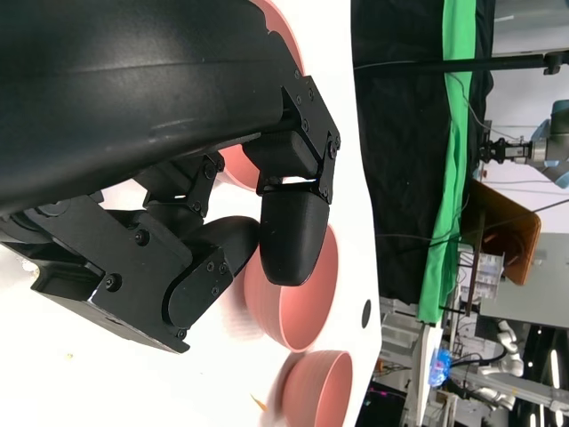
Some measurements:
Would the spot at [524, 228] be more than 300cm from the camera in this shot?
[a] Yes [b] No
[b] No
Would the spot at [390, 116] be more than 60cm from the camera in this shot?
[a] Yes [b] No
[a] Yes
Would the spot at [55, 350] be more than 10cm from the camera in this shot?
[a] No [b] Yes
[b] Yes
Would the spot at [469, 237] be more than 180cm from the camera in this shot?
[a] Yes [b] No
[b] No
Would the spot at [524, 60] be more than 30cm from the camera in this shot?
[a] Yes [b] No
[a] Yes
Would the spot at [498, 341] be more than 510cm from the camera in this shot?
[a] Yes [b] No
[b] No
